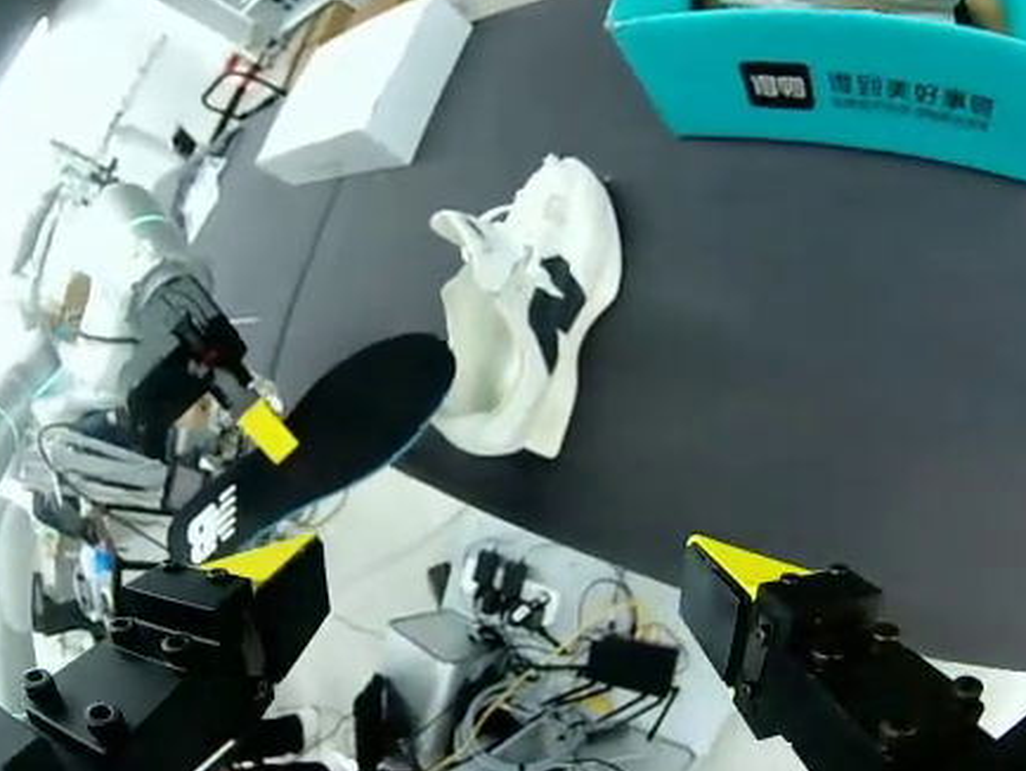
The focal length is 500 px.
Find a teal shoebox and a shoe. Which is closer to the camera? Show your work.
Teal shoebox: pixel (859, 76), depth ~ 25.4 cm
Shoe: pixel (528, 296), depth ~ 39.3 cm
Compare the depths: 25.4 < 39.3
Answer: teal shoebox
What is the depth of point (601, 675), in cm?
94.7
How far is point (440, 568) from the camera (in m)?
1.413
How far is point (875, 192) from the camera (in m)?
0.320
